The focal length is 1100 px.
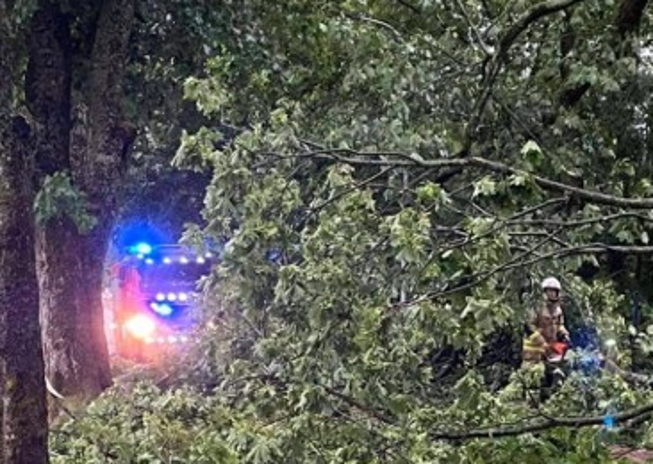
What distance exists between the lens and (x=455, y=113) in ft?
39.3

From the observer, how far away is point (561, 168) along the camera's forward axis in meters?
10.4

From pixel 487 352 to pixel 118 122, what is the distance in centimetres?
597

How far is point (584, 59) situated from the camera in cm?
1306

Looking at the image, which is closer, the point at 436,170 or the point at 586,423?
the point at 586,423

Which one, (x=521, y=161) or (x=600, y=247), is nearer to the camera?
(x=600, y=247)

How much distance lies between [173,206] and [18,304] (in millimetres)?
10878

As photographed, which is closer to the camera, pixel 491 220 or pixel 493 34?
pixel 491 220

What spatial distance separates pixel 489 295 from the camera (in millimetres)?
7702

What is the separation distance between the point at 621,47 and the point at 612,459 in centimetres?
638

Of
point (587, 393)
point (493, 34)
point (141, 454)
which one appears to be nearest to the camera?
point (141, 454)

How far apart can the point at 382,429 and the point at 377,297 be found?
37.6 inches

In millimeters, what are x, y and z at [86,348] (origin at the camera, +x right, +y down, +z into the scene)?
(-2970, 1468, 13970)

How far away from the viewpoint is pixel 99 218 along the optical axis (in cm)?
1373

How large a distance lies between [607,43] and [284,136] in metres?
6.18

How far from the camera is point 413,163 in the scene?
7.91 metres

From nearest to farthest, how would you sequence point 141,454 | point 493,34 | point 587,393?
point 141,454
point 587,393
point 493,34

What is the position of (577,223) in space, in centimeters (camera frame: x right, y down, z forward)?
(172, -6, 751)

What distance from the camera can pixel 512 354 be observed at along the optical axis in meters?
10.4

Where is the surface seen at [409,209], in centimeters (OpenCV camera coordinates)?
(58, -15, 770)

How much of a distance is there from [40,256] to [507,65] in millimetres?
6177

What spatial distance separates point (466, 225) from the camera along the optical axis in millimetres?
7714

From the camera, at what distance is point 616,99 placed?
1460 cm
